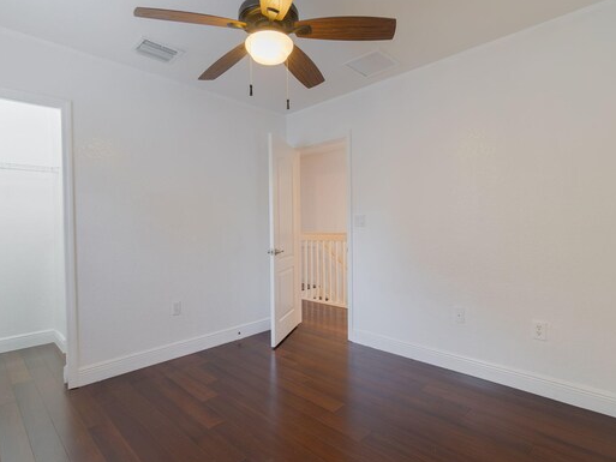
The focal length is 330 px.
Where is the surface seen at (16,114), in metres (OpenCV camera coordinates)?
(-2.92, -1.16, 3.29)

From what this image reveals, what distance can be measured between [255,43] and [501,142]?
190cm

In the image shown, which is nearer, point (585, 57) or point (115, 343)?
point (585, 57)

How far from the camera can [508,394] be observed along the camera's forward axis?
2.35 metres

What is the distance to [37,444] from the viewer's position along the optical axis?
1.84 metres

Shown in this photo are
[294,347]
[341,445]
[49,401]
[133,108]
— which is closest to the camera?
[341,445]

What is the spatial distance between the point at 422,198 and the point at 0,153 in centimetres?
405

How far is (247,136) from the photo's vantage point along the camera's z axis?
12.0 feet

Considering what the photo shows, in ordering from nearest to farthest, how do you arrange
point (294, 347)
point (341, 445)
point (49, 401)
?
1. point (341, 445)
2. point (49, 401)
3. point (294, 347)

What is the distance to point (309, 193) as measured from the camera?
6.74 metres

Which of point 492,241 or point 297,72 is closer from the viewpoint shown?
point 297,72

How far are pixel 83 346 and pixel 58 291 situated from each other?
117 centimetres

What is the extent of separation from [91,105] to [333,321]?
10.9 feet

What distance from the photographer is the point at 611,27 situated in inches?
80.3

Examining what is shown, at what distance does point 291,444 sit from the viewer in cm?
184

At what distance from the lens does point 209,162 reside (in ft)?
10.9

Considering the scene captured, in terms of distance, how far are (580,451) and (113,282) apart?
3240mm

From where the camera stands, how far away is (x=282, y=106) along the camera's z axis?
147 inches

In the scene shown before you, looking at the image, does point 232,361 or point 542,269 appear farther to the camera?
point 232,361

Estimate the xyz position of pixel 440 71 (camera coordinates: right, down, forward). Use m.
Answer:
(1.08, -1.31, 2.76)

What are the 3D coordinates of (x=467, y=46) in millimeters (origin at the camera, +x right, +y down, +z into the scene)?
(1198, -1391, 2522)

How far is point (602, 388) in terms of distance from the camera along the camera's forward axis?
2108 mm

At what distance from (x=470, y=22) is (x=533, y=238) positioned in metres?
1.52
